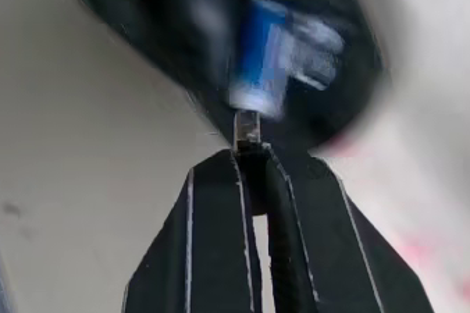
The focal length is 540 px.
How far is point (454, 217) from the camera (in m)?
0.16
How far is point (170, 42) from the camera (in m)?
0.17
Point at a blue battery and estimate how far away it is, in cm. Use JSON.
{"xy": [259, 82], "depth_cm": 16.2}
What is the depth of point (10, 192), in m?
0.20
